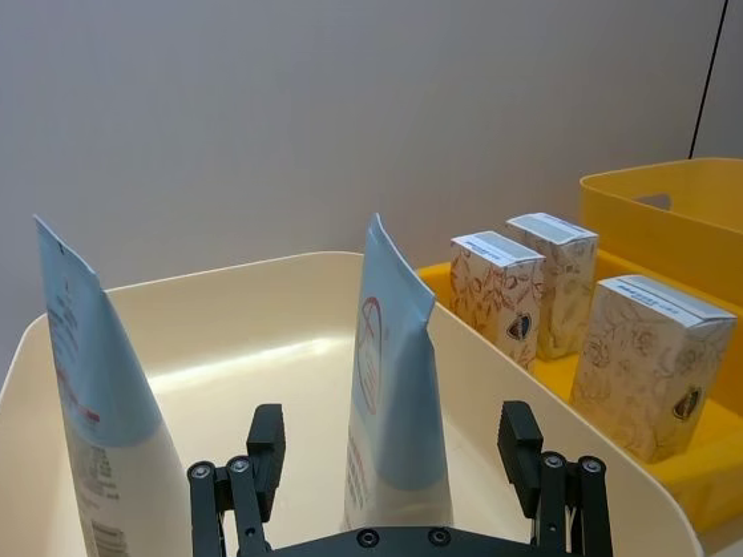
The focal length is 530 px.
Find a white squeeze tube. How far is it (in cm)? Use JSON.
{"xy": [132, 495], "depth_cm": 18.7}
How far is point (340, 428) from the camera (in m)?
0.349
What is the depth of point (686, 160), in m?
0.551
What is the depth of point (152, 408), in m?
0.182
